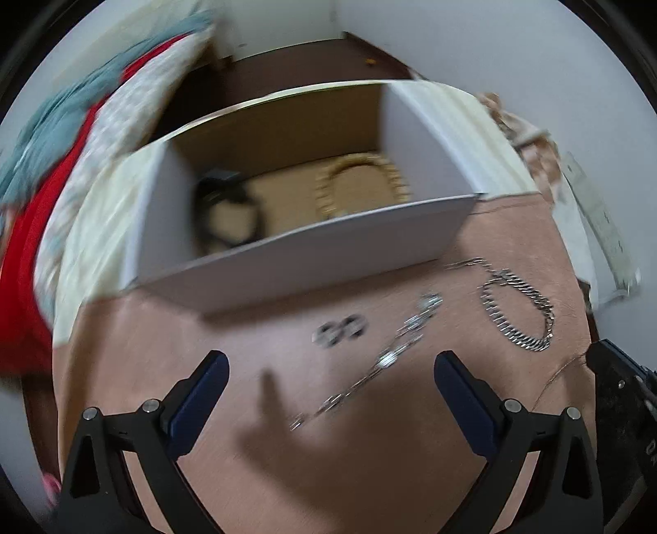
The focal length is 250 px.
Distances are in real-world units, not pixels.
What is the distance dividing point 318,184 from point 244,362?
0.14 meters

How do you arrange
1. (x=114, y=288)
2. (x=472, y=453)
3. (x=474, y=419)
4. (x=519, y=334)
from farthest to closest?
(x=114, y=288), (x=519, y=334), (x=472, y=453), (x=474, y=419)

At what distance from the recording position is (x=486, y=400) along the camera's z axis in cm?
6.8

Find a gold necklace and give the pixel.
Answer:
(361, 185)

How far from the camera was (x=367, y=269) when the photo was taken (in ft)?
0.49

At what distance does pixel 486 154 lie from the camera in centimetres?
19.8

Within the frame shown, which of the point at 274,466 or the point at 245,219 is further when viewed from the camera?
the point at 245,219

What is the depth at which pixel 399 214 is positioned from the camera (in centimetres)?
10.0

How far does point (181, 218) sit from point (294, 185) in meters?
0.09

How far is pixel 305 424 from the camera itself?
13.1 centimetres

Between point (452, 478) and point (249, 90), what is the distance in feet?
5.42

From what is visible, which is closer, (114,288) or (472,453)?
(472,453)

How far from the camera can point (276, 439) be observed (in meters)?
0.13

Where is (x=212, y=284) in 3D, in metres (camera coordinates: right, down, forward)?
(-0.059, 0.003, 0.116)

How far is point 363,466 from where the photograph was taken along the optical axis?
0.12 meters

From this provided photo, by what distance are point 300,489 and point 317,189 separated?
213 mm

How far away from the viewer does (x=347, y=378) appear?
0.14 m

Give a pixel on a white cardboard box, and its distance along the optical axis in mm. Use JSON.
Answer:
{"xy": [312, 263], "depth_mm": 123}

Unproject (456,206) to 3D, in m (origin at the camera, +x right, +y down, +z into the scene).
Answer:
(0.058, -0.033, 0.103)
